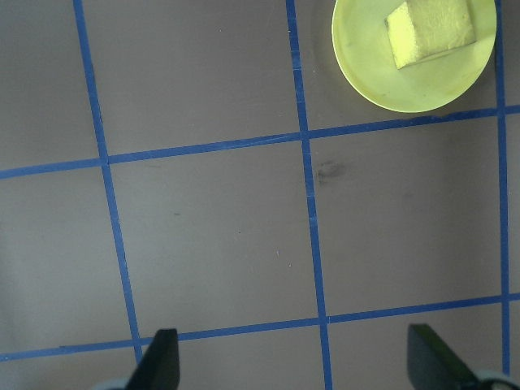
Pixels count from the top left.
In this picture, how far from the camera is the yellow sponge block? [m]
Roughly 0.373 m.
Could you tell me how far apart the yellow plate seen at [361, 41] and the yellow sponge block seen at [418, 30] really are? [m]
Roughly 0.072 m.
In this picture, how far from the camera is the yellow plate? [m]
Roughly 0.430 m.
